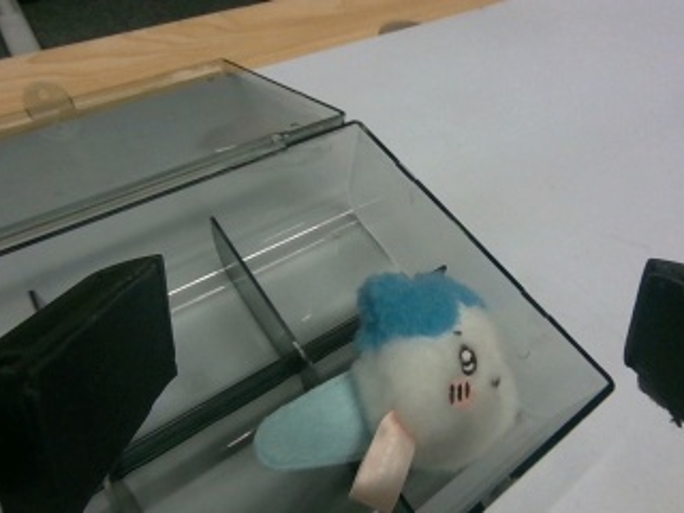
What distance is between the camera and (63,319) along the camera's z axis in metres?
0.065

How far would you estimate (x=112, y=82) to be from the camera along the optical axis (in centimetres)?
27.4

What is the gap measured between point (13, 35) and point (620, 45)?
1510 millimetres

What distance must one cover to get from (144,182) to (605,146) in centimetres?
24.3

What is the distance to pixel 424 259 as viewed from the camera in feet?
0.561

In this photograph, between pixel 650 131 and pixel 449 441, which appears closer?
pixel 449 441

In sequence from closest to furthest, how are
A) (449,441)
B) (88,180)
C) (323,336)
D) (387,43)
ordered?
(449,441), (323,336), (88,180), (387,43)

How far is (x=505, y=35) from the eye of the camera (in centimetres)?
32.1

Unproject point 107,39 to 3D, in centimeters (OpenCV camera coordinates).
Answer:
(-14.8, -13.8, 29.7)

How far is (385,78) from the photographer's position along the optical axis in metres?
0.273

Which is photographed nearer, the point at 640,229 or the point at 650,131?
the point at 640,229

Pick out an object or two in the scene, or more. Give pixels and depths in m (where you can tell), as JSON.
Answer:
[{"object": "thin divider", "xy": [259, 298], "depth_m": 0.153}, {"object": "clear plastic box", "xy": [499, 278]}, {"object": "small soft toy", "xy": [430, 375], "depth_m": 0.114}]

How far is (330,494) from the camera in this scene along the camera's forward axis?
14.0 cm

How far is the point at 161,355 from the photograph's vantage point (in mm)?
86

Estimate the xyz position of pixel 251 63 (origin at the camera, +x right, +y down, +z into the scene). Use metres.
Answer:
(-0.058, -0.124, 0.299)

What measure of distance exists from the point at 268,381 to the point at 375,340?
51 mm

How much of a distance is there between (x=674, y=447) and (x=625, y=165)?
0.505ft

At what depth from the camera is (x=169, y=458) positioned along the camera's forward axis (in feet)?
0.461
